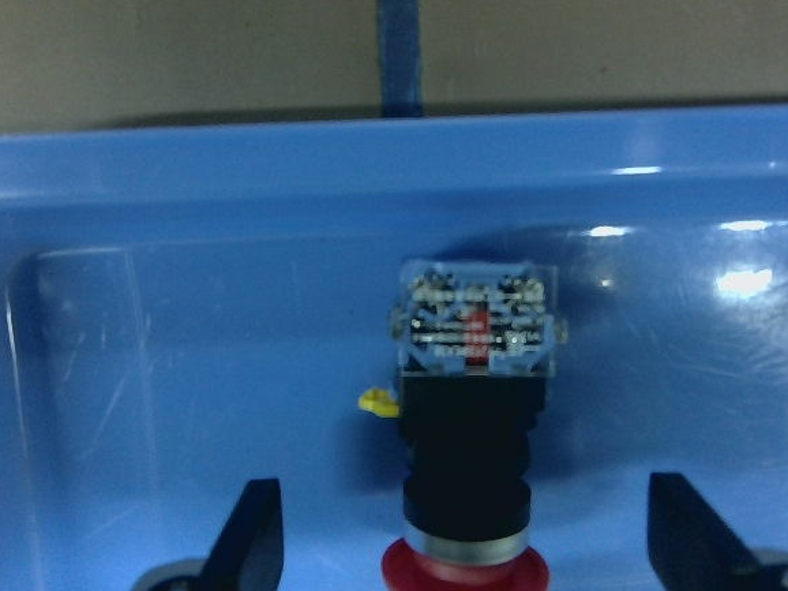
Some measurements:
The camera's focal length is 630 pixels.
Please report the distance between the lens and the blue tray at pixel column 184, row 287.
(1) 7.9 centimeters
(2) 59.5 centimeters
(3) 30.4 centimeters
(4) 15.5 centimeters
Answer: (4) 15.5 centimeters
How far should you strafe to line up with the blue tray?
(1) 6.8 centimeters right
(2) 6.8 centimeters left
Answer: (2) 6.8 centimeters left
